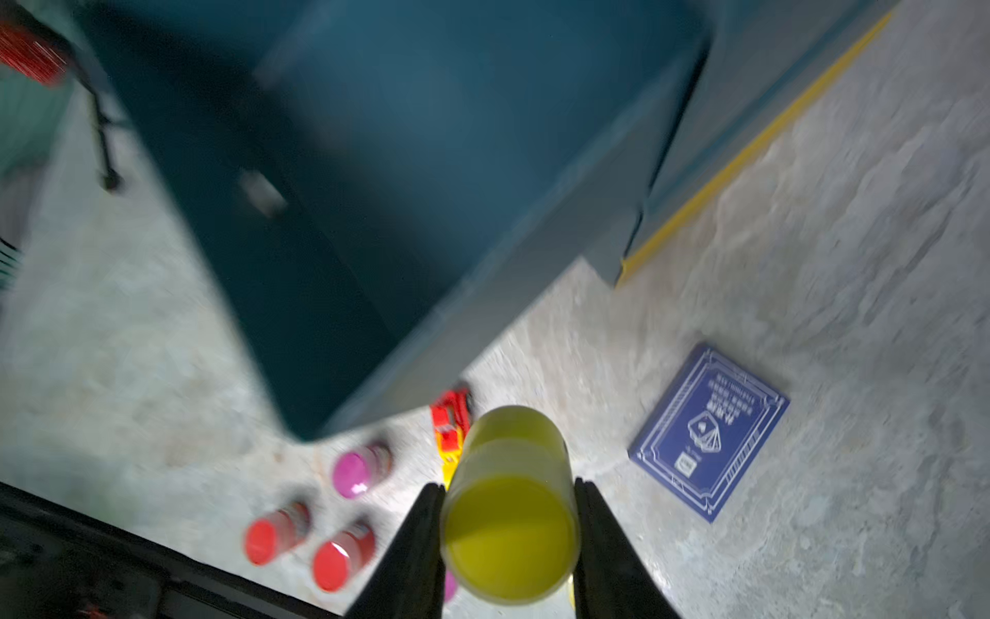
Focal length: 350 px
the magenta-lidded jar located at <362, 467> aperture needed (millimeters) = 30
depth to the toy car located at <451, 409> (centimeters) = 25.8
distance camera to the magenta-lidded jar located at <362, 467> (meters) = 0.255
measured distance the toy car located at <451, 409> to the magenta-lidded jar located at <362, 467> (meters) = 0.077
